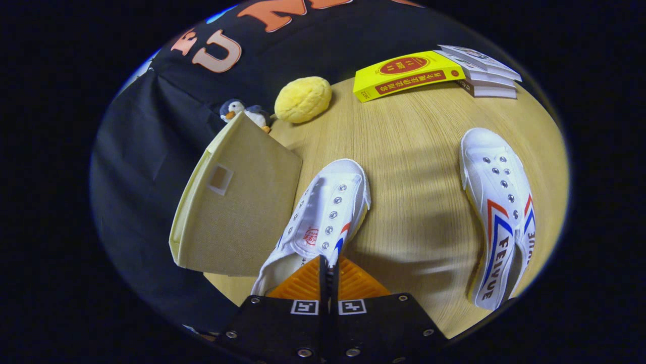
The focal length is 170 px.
**Which is closer to the camera if you compare the yellow plush ball at pixel [302, 99] and the beige fabric storage box at pixel [237, 207]? Tell me briefly.**
Should be the beige fabric storage box.

**Which is closer to the camera if you compare the wooden table at pixel [414, 151] and the white canvas shoe at pixel [323, 213]? Tell me briefly.**
Should be the white canvas shoe.

**Which is closer to the camera if you compare pixel [447, 168] and the yellow book at pixel [406, 75]? Tell me briefly.**
Should be pixel [447, 168].

**Which is closer to the camera if you compare pixel [368, 141] and pixel [297, 170]? Tell me briefly.**
Should be pixel [368, 141].

**Which is closer to the camera if you compare pixel [394, 134] and pixel [333, 128]? Tell me briefly.**
Should be pixel [394, 134].

**Which is closer to the camera if you compare pixel [220, 127] and pixel [455, 234]? Tell me briefly.**
Should be pixel [455, 234].

**What is the direct line distance between the wooden table at pixel [414, 151] and the yellow book at pixel [406, 75] in centimeters? Tell me briefly.**
~20.6 cm

